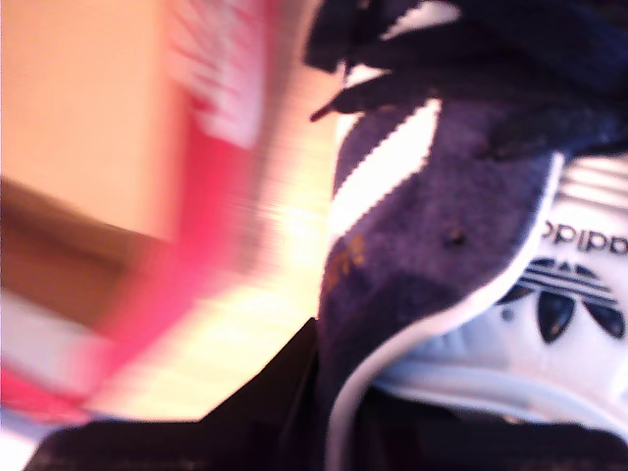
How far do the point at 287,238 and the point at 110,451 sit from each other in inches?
8.22

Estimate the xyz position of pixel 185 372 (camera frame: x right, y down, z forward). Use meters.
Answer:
(-0.090, 0.093, 0.303)

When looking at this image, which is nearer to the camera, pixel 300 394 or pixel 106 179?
pixel 300 394

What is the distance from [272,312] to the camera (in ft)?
0.903

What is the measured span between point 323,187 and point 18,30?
0.206 m

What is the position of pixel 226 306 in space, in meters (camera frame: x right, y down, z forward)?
(-0.059, 0.045, 0.283)

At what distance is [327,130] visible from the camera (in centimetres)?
24.0

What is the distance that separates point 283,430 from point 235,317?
215 mm

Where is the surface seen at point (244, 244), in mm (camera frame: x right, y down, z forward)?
(-45, 6, 269)

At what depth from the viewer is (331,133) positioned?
24.0 centimetres

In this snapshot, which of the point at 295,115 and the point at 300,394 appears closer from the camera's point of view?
the point at 300,394

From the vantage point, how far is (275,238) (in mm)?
262

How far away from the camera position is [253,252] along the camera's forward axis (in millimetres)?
268

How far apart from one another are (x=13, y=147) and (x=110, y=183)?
0.073 meters

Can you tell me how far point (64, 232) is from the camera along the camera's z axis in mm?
297

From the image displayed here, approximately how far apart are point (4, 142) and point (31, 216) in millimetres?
50

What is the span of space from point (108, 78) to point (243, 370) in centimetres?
19.7

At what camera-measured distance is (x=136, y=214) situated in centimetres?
28.1

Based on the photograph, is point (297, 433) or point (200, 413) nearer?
point (297, 433)

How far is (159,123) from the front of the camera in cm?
26.1

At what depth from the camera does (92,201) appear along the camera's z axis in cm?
28.6
